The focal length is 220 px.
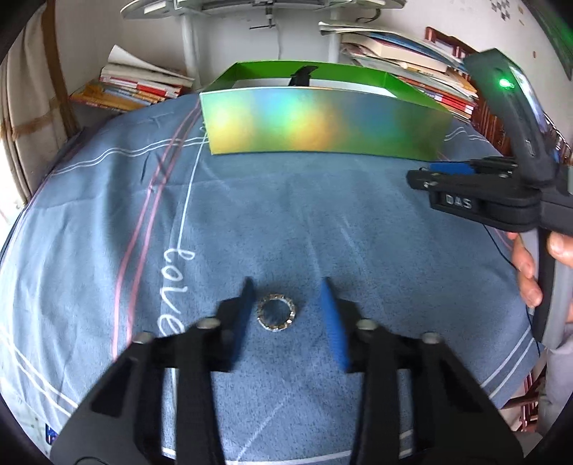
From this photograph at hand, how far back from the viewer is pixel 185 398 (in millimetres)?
40

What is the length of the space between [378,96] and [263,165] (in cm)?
13.4

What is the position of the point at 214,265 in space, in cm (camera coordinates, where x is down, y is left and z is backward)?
(2.5, 4.7, -13.8)

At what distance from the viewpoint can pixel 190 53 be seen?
35.3 cm

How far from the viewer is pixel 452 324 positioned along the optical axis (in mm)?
107

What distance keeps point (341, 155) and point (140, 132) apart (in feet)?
1.038

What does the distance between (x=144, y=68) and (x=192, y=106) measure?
0.169 meters

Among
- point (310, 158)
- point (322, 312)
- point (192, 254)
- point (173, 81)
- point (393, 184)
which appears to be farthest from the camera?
point (173, 81)

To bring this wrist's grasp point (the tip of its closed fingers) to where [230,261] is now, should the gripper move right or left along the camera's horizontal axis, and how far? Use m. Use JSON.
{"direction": "left", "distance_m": 0.036}

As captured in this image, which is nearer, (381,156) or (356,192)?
(356,192)

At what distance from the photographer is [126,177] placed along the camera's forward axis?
203mm

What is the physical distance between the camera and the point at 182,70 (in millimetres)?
404

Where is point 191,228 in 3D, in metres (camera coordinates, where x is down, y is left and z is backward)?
(0.001, 0.072, -0.158)

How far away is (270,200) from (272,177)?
0.030 metres

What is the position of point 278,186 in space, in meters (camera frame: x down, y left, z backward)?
(-0.035, 0.007, -0.188)

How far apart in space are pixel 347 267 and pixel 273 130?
146 mm

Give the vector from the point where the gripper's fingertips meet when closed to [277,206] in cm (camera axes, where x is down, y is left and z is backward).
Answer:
(-5.1, 0.7, -4.3)

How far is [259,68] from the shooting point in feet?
0.983

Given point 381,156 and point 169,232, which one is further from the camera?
point 381,156

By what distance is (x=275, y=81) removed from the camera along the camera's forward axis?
31.9cm

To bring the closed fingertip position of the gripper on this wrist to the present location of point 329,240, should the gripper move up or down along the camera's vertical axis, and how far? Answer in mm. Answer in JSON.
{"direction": "up", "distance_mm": 25}

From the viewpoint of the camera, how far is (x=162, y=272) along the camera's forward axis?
0.435 ft

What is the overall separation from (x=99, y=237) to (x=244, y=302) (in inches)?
6.35

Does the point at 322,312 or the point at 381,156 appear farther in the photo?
the point at 381,156

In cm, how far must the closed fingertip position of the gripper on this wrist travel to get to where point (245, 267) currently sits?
2.9

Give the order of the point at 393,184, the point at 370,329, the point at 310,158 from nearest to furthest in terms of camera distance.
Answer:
1. the point at 370,329
2. the point at 393,184
3. the point at 310,158

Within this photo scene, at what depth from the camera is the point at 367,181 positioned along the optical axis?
0.196 m
